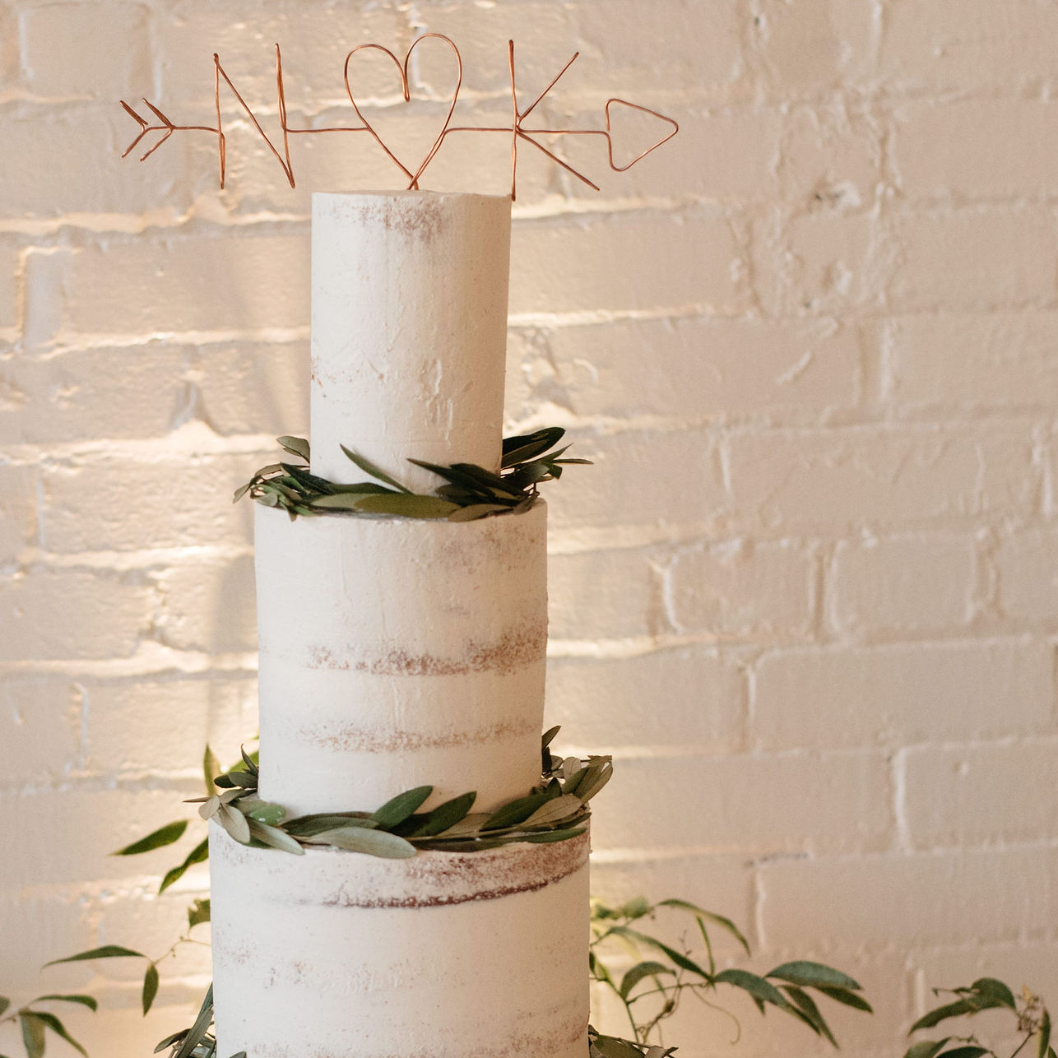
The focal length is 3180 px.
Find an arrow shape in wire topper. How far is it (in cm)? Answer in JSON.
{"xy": [375, 48], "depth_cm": 180.8}
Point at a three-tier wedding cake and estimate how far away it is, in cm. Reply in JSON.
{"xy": [408, 714], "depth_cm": 151.4}
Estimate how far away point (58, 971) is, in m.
1.898
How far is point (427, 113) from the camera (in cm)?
181.7
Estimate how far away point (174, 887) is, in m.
1.902
